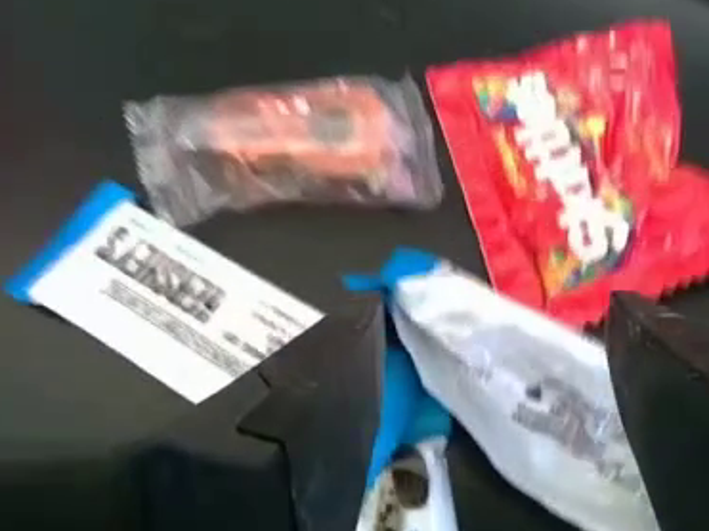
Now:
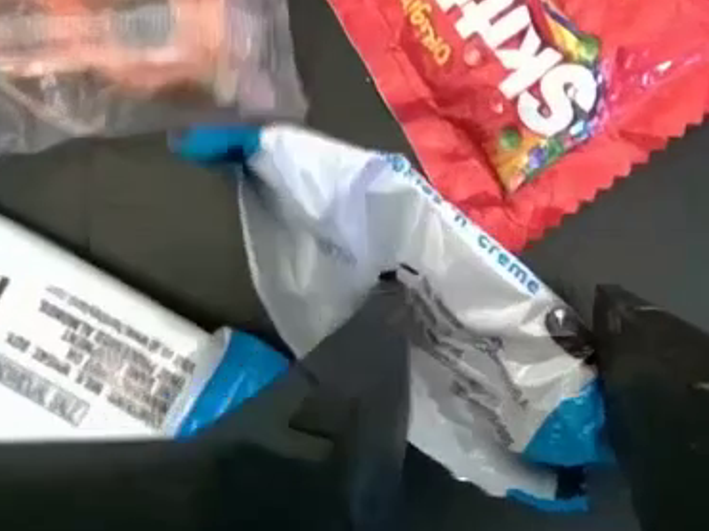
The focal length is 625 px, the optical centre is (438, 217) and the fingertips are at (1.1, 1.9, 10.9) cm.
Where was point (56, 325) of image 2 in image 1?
[262, 328]
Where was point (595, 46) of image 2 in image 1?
[631, 205]
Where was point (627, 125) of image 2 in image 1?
[648, 269]
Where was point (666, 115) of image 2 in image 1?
[677, 268]
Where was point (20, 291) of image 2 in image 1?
[234, 302]
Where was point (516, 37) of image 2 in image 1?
[576, 187]
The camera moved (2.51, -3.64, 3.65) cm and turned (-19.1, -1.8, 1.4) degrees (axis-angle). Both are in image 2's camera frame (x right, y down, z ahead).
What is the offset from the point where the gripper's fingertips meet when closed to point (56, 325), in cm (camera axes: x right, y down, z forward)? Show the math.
In image 1: (262, 328)
Lens distortion: small
With the camera's turn undone = (262, 328) rotated by (19.1, 1.8, -1.4) degrees = (284, 122)
Disparity in x = 284 - 56 = 228 px
Pixels from centre = 284 - 438 = -154 px
Depth = (focal length * move right - pixels from centre * move ahead) / disparity = (625 * 2.51 - (-154) * 3.65) / 228 = (1568.75 - (-562.1)) / 228 = 2130.85 / 228 = 9.3 cm
Right of the camera = (x - centre x) * depth / focal length = (56 - 438) * 9.3 / 625 = -5.7 cm
Down from the camera = (y - centre y) * depth / focal length = (325 - 217) * 9.3 / 625 = 1.6 cm
From the fingertips = (right, down, depth) - fingertips = (-5.7, 1.6, 9.3) - (1.1, 1.9, 10.9) = (-6.8, -0.3, -1.6) cm
Between the fingers? no
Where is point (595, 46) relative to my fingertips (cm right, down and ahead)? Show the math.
In image 1: (631, 205)
Lens distortion: small
With the camera's turn undone = (631, 205) rotated by (19.1, 1.8, -1.4) degrees = (664, -20)
Disparity in x = 664 - 595 = 69 px
Pixels from centre = 664 - 438 = 226 px
Depth = (focal length * move right - pixels from centre * move ahead) / disparity = (625 * 2.51 - 226 * 3.65) / 69 = (1568.75 - 824.9) / 69 = 743.85 / 69 = 10.8 cm
Right of the camera = (x - centre x) * depth / focal length = (595 - 438) * 10.8 / 625 = 2.7 cm
Down from the camera = (y - centre y) * depth / focal length = (46 - 217) * 10.8 / 625 = -3.0 cm
From the fingertips = (right, down, depth) - fingertips = (2.7, -3.0, 10.8) - (1.1, 1.9, 10.9) = (1.6, -4.9, -0.1) cm
Between the fingers? no
